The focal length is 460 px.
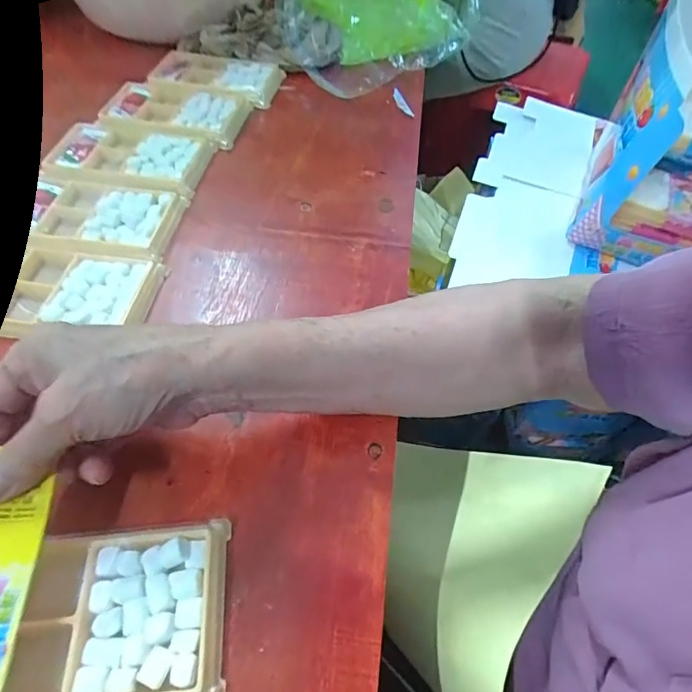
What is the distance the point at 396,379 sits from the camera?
0.250 metres

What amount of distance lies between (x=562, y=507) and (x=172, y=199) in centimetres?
40.0

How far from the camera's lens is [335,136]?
1.485 ft

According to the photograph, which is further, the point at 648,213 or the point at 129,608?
the point at 648,213

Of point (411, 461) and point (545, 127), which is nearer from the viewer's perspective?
point (411, 461)

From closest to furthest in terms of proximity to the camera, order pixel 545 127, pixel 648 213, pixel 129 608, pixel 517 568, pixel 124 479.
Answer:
pixel 129 608 → pixel 124 479 → pixel 517 568 → pixel 648 213 → pixel 545 127

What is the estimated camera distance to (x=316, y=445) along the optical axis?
28.0 centimetres

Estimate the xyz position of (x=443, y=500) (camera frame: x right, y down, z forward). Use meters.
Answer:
(0.086, 0.136, 0.408)

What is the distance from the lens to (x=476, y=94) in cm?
96.6

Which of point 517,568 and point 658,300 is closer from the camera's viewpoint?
point 658,300

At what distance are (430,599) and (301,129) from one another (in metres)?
0.439

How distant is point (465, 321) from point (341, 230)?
17.4 cm

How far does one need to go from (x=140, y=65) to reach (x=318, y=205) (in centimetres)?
32.3

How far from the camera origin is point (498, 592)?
0.307m

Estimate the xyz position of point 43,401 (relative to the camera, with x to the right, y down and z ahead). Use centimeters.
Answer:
(-13.0, 2.4, 19.9)

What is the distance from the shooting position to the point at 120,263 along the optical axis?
13.33 inches

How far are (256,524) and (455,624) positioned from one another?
153 millimetres

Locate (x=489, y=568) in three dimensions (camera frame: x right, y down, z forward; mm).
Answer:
(102, 157, 327)

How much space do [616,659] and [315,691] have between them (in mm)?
164

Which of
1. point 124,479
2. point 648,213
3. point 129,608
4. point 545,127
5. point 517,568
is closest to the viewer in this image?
point 129,608

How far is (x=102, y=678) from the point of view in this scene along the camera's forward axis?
201 mm

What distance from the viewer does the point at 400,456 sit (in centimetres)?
42.9

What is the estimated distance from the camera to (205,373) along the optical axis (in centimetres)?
21.1
